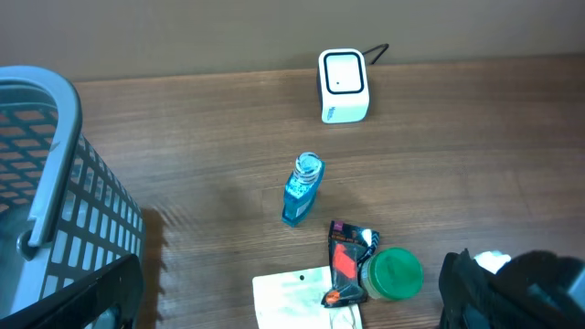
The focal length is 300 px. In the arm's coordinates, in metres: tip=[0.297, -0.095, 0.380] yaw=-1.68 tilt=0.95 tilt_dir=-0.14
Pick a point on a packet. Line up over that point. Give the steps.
Packet: at (354, 240)
Where the gripper would land: (282, 310)
Gap right in the picture ≈ 0.114 m
Gap up in the picture ≈ 0.102 m
Picture right, in the arm's axes = (cos(yaw), sin(yaw)) = (cos(-1.68), sin(-1.68)) = (-0.109, -0.994)
Picture up, in the arm's axes = (-sin(yaw), cos(yaw)) = (0.994, -0.109)
Move = gap right · picture right + gap up · picture up = 0.114 · (-0.109, -0.994) + 0.102 · (0.994, -0.109) = (0.089, -0.124) m
Goal = tip + move = (0.297, -0.095) + (0.089, -0.124) = (0.386, -0.219) m
Length of the move = √(0.089² + (-0.124)²) = 0.153 m
Lined up before moving (within 0.02 m)? 0.153 ≥ 0.02, so no
